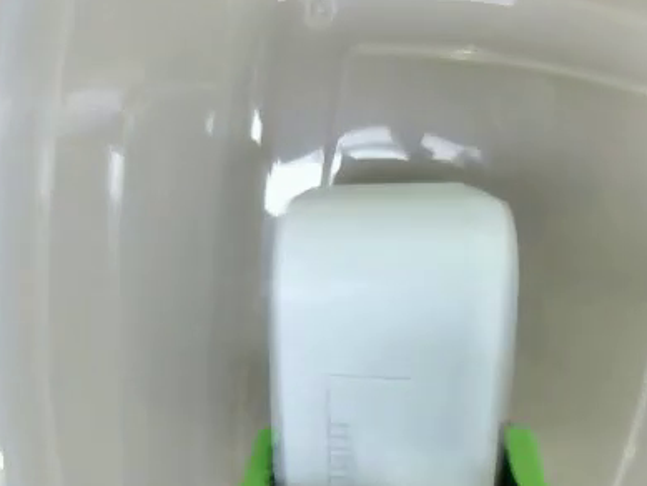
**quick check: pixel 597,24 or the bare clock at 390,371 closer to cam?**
The bare clock at 390,371.

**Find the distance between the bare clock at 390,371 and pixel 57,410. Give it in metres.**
Approx. 0.160 m.

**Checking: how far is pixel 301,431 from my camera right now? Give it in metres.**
Approx. 0.126 m.

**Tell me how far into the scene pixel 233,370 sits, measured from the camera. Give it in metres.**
Approx. 0.201 m.

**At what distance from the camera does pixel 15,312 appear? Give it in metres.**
Approx. 0.214 m.

